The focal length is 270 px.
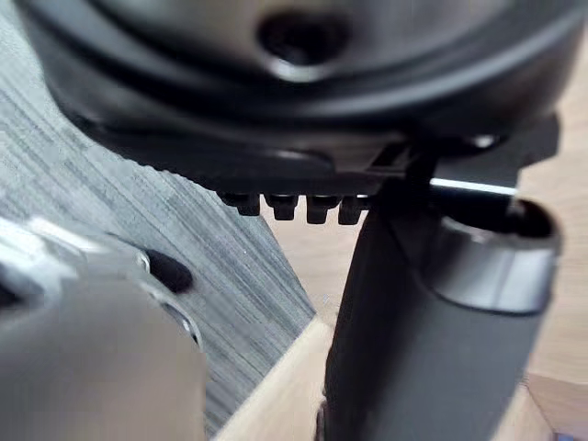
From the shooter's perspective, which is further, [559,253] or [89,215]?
[89,215]

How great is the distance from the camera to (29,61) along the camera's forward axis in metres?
0.443

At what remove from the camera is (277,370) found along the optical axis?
57.0cm

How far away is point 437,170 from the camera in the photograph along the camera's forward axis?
4.8 centimetres

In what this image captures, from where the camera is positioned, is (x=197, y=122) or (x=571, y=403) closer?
(x=197, y=122)

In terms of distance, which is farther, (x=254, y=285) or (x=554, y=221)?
(x=254, y=285)

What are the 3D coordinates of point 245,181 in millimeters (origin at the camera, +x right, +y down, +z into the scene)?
(-16, -14, 73)

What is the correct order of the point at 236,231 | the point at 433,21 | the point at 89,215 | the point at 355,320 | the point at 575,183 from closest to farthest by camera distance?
1. the point at 433,21
2. the point at 355,320
3. the point at 575,183
4. the point at 89,215
5. the point at 236,231

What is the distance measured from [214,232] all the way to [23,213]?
0.994 feet

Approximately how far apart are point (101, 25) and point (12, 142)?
1.993 ft

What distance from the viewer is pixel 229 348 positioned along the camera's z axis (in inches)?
23.62

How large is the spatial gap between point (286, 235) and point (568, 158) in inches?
17.22

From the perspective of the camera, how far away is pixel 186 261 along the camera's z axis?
0.558 m

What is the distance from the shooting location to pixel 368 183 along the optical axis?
6.9cm

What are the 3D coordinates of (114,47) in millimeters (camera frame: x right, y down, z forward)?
(-28, -28, 40)

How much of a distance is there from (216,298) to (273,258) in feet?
0.504

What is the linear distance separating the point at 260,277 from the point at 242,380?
0.230 m

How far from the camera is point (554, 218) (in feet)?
0.147

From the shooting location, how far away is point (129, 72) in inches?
1.67

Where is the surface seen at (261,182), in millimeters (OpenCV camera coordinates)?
(-12, -14, 74)

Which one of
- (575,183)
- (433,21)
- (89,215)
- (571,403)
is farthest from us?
(89,215)

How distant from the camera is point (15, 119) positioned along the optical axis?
0.434 meters

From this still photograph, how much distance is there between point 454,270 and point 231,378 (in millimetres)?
666
